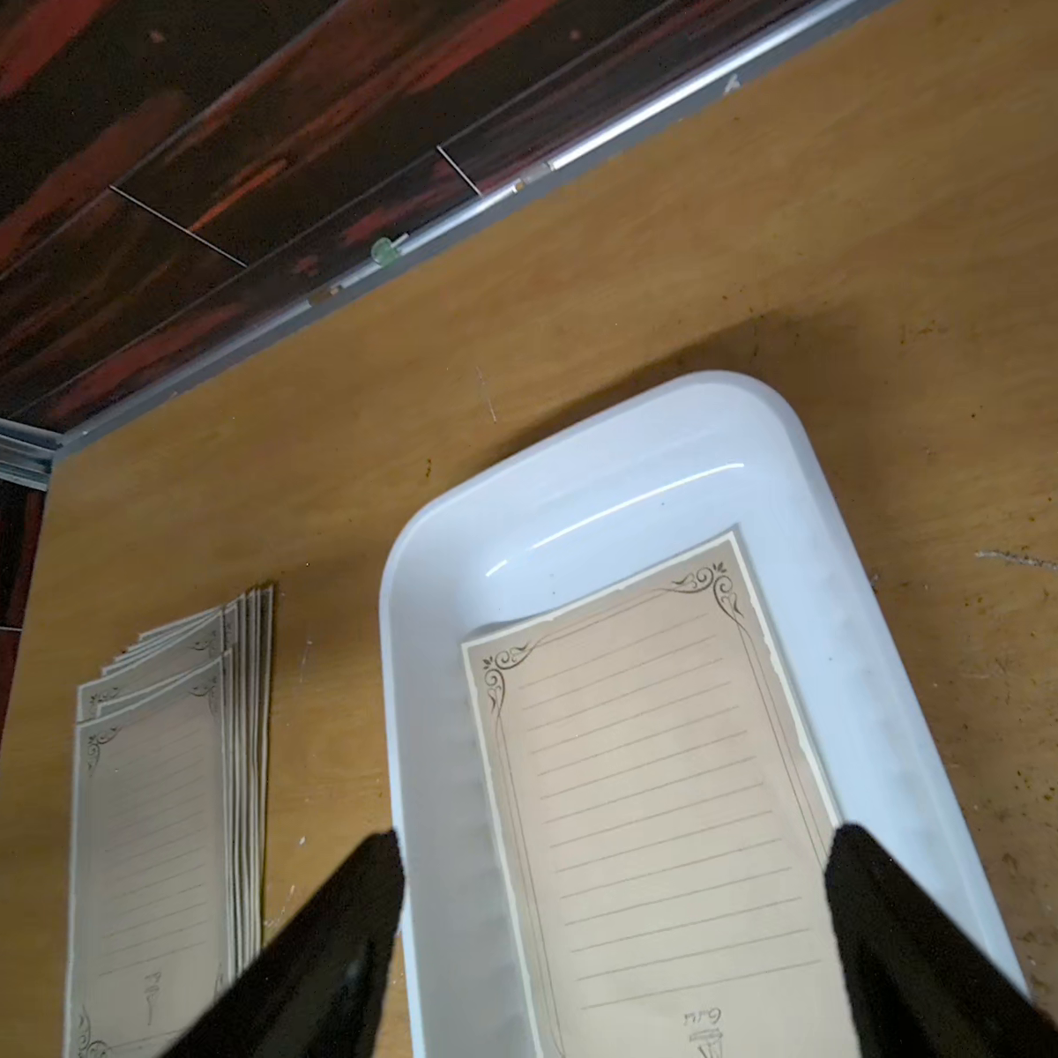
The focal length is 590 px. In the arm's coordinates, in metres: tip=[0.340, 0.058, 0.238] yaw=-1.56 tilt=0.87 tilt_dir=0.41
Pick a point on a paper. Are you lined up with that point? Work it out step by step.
Paper: at (655, 780)
Going straight down, the gripper lands at: (797, 779)
Gap right in the picture ≈ -0.074 m
Gap up in the picture ≈ -0.003 m
Picture right, in the arm's axes = (cos(yaw), sin(yaw)) = (cos(-1.56), sin(-1.56)) = (0.011, -1.000)
Picture up, in the arm's axes = (-sin(yaw), cos(yaw)) = (1.000, 0.011)
Move = gap right * picture right + gap up * picture up = -0.074 * (0.011, -1.000) + (-0.003) * (1.000, 0.011) = (-0.004, 0.074) m
Target = tip + move = (0.340, 0.058) + (-0.004, 0.074) = (0.336, 0.132) m
Length of the move = sqrt((-0.004)^2 + 0.074^2) = 0.074 m
Lined up (within 0.02 m)? 0.074 >= 0.02, so no
